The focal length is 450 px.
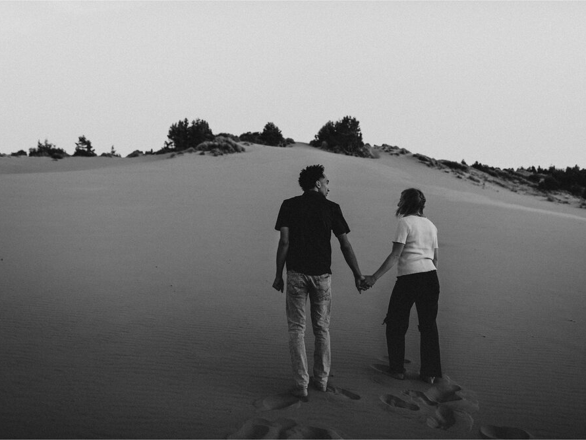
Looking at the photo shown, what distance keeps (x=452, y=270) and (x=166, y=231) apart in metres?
6.99

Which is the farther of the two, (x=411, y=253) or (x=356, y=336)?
(x=356, y=336)

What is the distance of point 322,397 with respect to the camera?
13.3ft

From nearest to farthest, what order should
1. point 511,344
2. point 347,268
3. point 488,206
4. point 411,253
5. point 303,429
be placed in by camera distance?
point 303,429 < point 411,253 < point 511,344 < point 347,268 < point 488,206

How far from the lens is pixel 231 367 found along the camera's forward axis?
4649 millimetres

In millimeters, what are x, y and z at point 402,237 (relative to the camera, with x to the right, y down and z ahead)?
(1055, 165, 4325)

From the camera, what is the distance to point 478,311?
6734 millimetres

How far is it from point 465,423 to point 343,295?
3769 mm

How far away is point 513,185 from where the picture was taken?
120 feet

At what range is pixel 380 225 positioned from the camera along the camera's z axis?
13.8 meters

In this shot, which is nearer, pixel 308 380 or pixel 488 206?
pixel 308 380

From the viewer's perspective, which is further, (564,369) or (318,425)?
(564,369)

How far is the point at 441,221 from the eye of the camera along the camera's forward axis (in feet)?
49.6

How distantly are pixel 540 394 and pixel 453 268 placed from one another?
524 centimetres

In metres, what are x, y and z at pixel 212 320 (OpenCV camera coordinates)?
(-1.05, 1.32, 5.93)

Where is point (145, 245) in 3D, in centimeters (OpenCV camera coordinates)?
(-331, 56, 1017)

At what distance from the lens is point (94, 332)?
5329 mm

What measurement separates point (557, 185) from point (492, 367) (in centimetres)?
3676

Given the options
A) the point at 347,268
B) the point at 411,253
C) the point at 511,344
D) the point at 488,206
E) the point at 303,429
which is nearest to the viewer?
the point at 303,429

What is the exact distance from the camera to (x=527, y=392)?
4299mm

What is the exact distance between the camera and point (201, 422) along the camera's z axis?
3620mm

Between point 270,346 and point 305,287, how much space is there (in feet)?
4.76

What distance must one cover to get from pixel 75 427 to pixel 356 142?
44.6 metres
